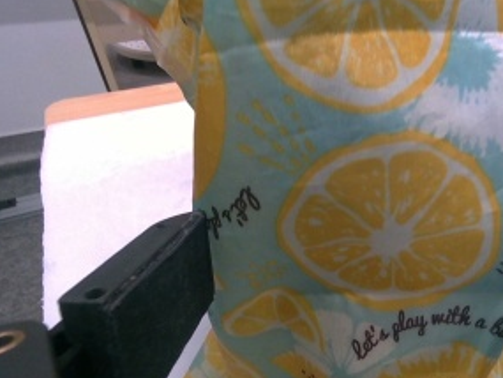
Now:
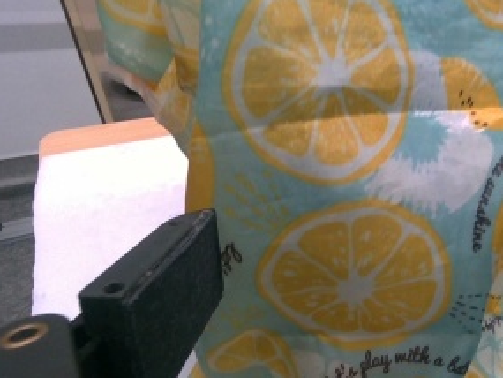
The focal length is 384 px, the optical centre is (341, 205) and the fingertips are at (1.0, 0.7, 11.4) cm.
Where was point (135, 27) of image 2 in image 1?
out of view
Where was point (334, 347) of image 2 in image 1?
[363, 307]
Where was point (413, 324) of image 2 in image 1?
[454, 281]
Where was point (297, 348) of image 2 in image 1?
[322, 309]
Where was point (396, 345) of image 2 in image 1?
[433, 305]
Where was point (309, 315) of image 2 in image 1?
[336, 271]
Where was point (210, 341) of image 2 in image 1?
[226, 304]
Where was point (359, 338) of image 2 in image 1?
[391, 297]
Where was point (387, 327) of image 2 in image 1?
[424, 285]
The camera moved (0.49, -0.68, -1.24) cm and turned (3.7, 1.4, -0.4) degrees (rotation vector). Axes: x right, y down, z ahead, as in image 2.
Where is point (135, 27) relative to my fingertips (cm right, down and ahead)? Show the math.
Same point in image 1: out of view, so can't triangulate
Depth ≈ 12.6 cm
Right of the camera = (x − centre x) × depth ÷ focal length = (135 − 341) × 12.6 ÷ 384 = -6.8 cm
Down from the camera = (y − centre y) × depth ÷ focal length = (27 − 205) × 12.6 ÷ 384 = -5.8 cm
From the fingertips = (right, down, depth) − fingertips = (-6.8, -5.8, 12.6) − (1.0, 0.7, 11.4) = (-7.8, -6.5, 1.2) cm
Would the fingertips close on that exact spot? no
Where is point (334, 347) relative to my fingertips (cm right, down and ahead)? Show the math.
Same point in image 1: (363, 307)
Lens distortion: small
Corrected for the turn = (363, 307) rotated by (-3.7, -1.4, 0.4) degrees = (353, 334)
Parallax in x = 353 − 334 = 19 px
Pixels from centre = 353 − 341 = 12 px
Depth = (focal length × move right − pixels from centre × move ahead) ÷ parallax = (384 × 0.49 − 12 × (-1.24)) ÷ 19 = (188.16 − (-14.88)) ÷ 19 = 203.04 ÷ 19 = 10.7 cm
Right of the camera = (x − centre x) × depth ÷ focal length = (334 − 341) × 10.7 ÷ 384 = -0.2 cm
Down from the camera = (y − centre y) × depth ÷ focal length = (347 − 205) × 10.7 ÷ 384 = 4.0 cm
From the fingertips = (right, down, depth) − fingertips = (-0.2, 4.0, 10.7) − (1.0, 0.7, 11.4) = (-1.2, 3.3, -0.7) cm
Would the fingertips close on that exact spot? no
